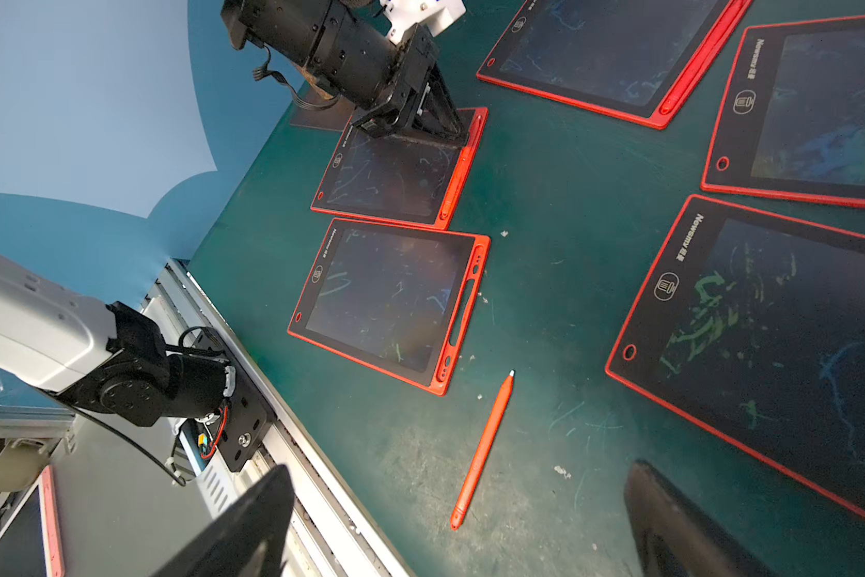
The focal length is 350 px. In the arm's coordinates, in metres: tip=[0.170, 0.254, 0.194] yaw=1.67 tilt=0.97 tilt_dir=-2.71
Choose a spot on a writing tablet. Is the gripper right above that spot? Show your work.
Writing tablet: at (783, 337)
Where the gripper would land: (566, 471)
Error right in the picture ≈ 0.142 m
Error up in the picture ≈ 0.072 m
Picture right, in the arm's axes = (cos(yaw), sin(yaw)) = (cos(1.67), sin(1.67)) = (-0.099, 0.995)
Picture up, in the arm's axes = (-sin(yaw), cos(yaw)) = (-0.995, -0.099)
Move = error right × picture right + error up × picture up = 0.142 × (-0.099, 0.995) + 0.072 × (-0.995, -0.099) = (-0.086, 0.134) m
New position = tip + move = (0.170, 0.254) + (-0.086, 0.134) = (0.084, 0.388) m
Length of the move = √((-0.086)² + 0.134²) = 0.159 m
Lined up (within 0.02 m)? 0.159 ≥ 0.02, so no
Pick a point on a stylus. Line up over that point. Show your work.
Stylus: at (473, 476)
Where the gripper would land: (566, 471)
Error right in the picture ≈ -0.071 m
Error up in the picture ≈ -0.004 m
Picture right, in the arm's axes = (cos(yaw), sin(yaw)) = (cos(1.67), sin(1.67)) = (-0.099, 0.995)
Picture up, in the arm's axes = (-sin(yaw), cos(yaw)) = (-0.995, -0.099)
Move = error right × picture right + error up × picture up = -0.071 × (-0.099, 0.995) + (-0.004) × (-0.995, -0.099) = (0.011, -0.070) m
New position = tip + move = (0.170, 0.254) + (0.011, -0.070) = (0.181, 0.184) m
Length of the move = √(0.011² + (-0.070)²) = 0.071 m
Lined up before the move (within 0.02 m)? 0.071 ≥ 0.02, so no
